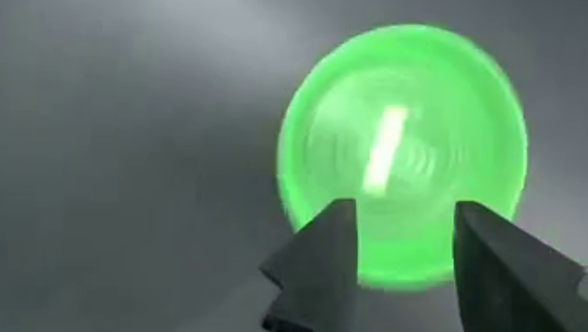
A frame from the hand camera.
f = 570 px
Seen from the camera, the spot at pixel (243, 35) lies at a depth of 308 mm.
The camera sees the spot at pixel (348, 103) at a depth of 284 mm.
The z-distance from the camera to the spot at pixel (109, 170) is 307 mm.
